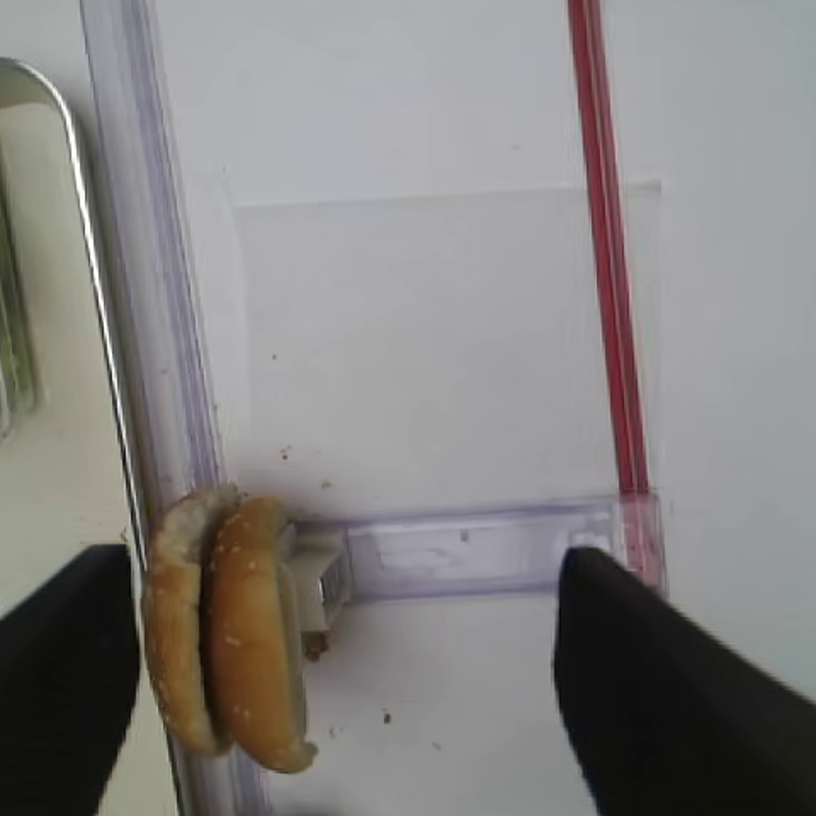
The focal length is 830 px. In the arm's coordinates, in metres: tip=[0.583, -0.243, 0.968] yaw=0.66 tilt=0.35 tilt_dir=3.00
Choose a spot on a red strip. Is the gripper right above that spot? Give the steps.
Red strip: pixel (587, 38)
Spot straight below the gripper: (473, 404)
Gap right in the picture ≈ 0.034 m
Gap up in the picture ≈ 0.130 m
Picture right, in the arm's axes = (cos(yaw), sin(yaw)) = (cos(0.66), sin(0.66)) = (0.790, 0.613)
Picture up, in the arm's axes = (-sin(yaw), cos(yaw)) = (-0.613, 0.790)
Move = gap right × picture right + gap up × picture up = 0.034 × (0.790, 0.613) + 0.130 × (-0.613, 0.790) = (-0.053, 0.124) m
Target = tip + move = (0.583, -0.243) + (-0.053, 0.124) = (0.530, -0.119) m
Distance to move = √((-0.053)² + 0.124²) = 0.135 m
Lined up (within 0.02 m)? 0.135 ≥ 0.02, so no
